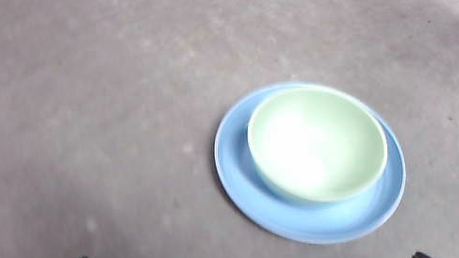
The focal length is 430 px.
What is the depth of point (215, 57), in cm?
54.6
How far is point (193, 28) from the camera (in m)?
0.571
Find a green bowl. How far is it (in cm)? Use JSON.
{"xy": [317, 142], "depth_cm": 48.8}
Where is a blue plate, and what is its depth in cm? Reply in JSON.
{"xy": [348, 219], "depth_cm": 42.8}
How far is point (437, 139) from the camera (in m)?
0.506
